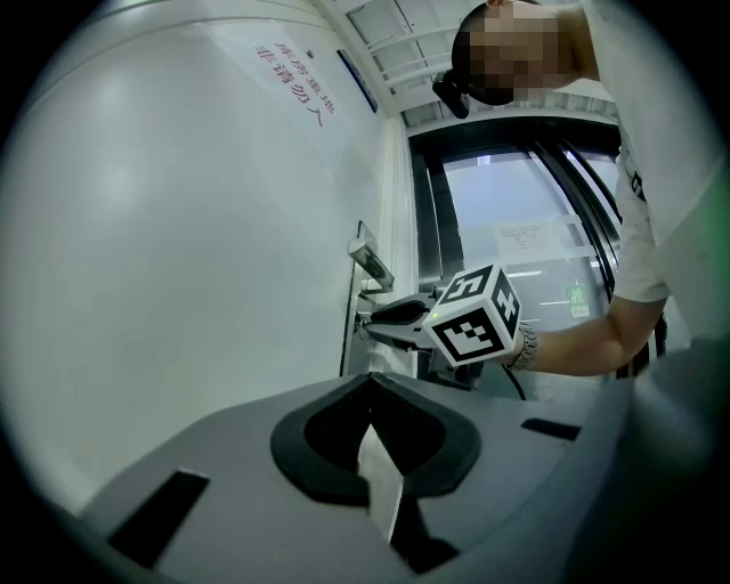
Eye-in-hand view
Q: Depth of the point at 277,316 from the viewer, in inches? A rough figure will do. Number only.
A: 6
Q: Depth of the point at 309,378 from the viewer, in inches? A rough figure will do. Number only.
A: 7
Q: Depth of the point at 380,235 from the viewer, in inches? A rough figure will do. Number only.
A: 16
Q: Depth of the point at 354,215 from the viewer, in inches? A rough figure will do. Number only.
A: 12
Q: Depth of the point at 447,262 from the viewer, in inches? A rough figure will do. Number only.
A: 29
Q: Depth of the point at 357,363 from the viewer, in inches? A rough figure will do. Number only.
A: 11
